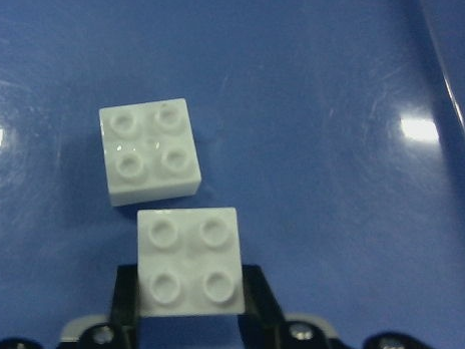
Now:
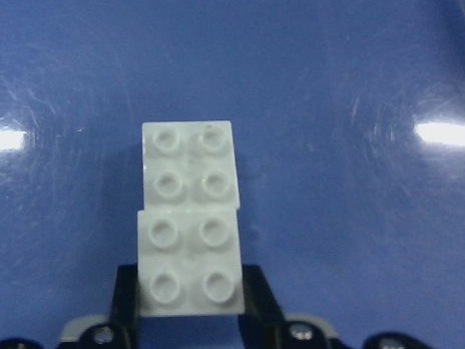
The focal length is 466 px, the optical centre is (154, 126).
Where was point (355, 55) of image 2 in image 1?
[310, 27]
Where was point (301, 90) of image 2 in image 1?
[257, 60]
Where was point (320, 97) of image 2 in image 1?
[275, 67]
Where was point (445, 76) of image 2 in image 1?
[396, 46]
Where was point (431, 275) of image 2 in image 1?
[378, 232]
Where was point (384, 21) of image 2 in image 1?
out of view
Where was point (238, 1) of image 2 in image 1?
out of view
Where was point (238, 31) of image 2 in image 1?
[197, 5]
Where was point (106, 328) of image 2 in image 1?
on the gripper
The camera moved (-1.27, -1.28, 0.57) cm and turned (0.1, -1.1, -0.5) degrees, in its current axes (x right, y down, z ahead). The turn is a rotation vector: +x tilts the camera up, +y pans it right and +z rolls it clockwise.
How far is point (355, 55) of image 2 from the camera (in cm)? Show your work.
Match in image 1: (310, 27)
Lens distortion: small
Corrected for the turn = (310, 27) rotated by (-0.1, 1.1, 0.5) degrees = (321, 29)
Disparity in x = 321 − 355 = -34 px
Pixels from centre = 321 − 154 = 167 px
Depth = (focal length × move right − pixels from centre × move ahead) ÷ disparity = (466 × (-1.27) − 167 × 0.57) ÷ (-34) = (-591.82 − 95.19) ÷ (-34) = -687.01 ÷ (-34) = 20.2 cm
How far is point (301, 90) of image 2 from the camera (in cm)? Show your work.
Match in image 1: (257, 60)
Lens distortion: small
Corrected for the turn = (257, 60) rotated by (-0.1, 1.1, 0.5) degrees = (267, 61)
Disparity in x = 267 − 301 = -34 px
Pixels from centre = 267 − 154 = 113 px
Depth = (focal length × move right − pixels from centre × move ahead) ÷ disparity = (466 × (-1.27) − 113 × 0.57) ÷ (-34) = (-591.82 − 64.41) ÷ (-34) = -656.23 ÷ (-34) = 19.3 cm
